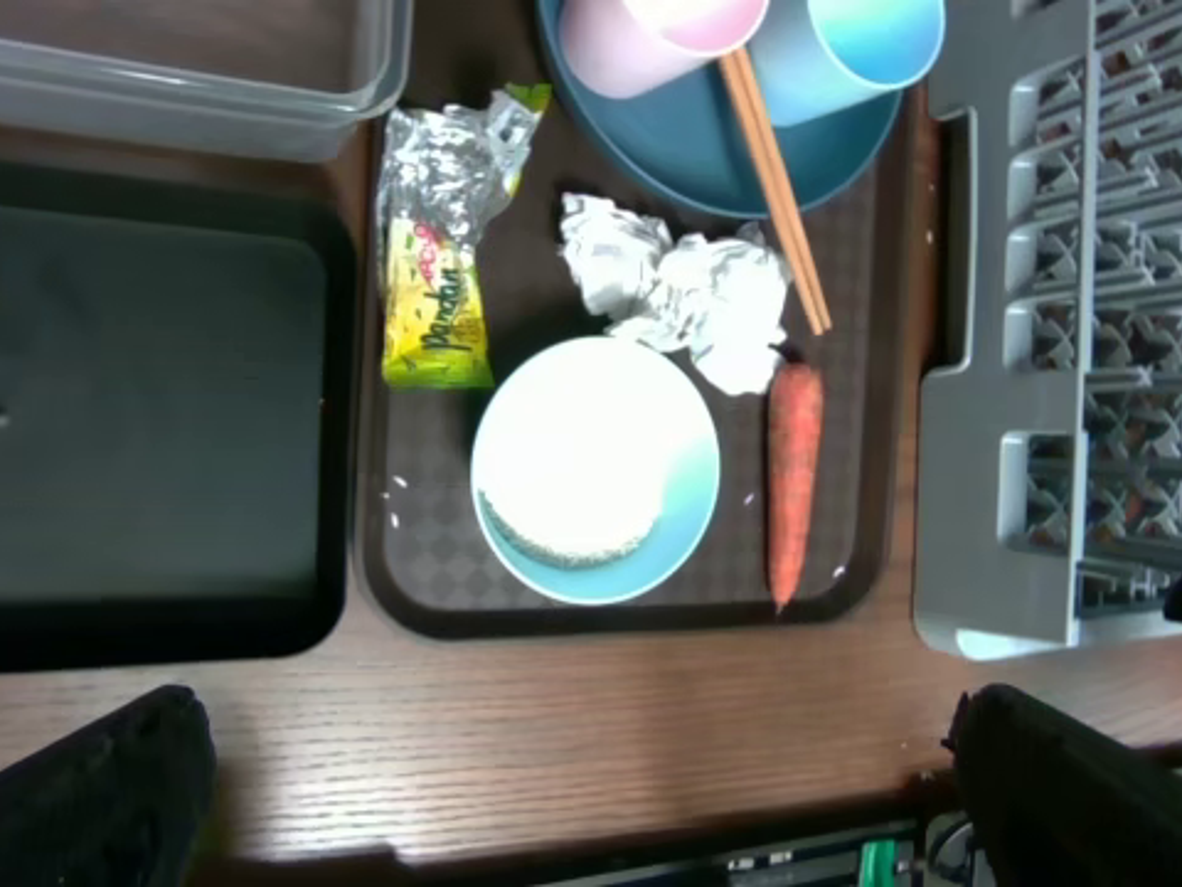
In camera-relative terms, what left/right, up/down and forward/back movement carries the blue plate located at (668,136) to the position of the carrot located at (796,405)?
=> right: 6.8 cm, down: 13.8 cm, forward: 0.8 cm
Keeping the foil snack wrapper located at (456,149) where it is, which way must the blue plate located at (668,136) be moved to reach it, right or left?
=> left
The carrot doesn't move. Which way, right or left, does the bowl located at (599,402) need to travel in the image to reach it?
=> right
i want the black tray located at (72,356) where the blue plate located at (668,136) is. how far left/right, up/down and forward/back in camera terms?
=> right: 25.2 cm, up: 12.3 cm, forward: 9.0 cm
Toward the blue plate located at (668,136) in the image: is the bowl located at (599,402) moved up or down?
=> up
